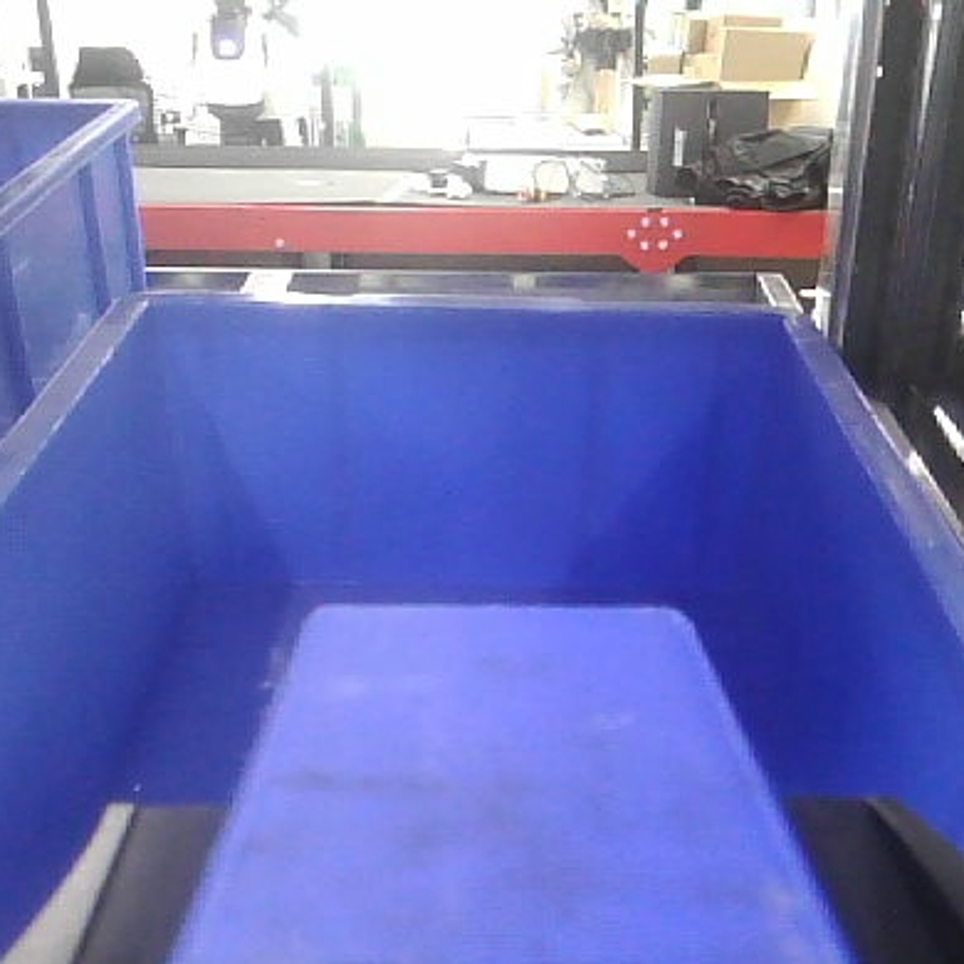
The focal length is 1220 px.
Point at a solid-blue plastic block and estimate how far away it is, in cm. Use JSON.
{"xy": [510, 928], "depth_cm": 7.3}
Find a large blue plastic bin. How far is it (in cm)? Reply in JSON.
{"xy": [241, 463], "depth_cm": 67.3}
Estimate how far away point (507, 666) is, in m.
0.102
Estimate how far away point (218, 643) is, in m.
0.653
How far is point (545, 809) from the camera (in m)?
0.084
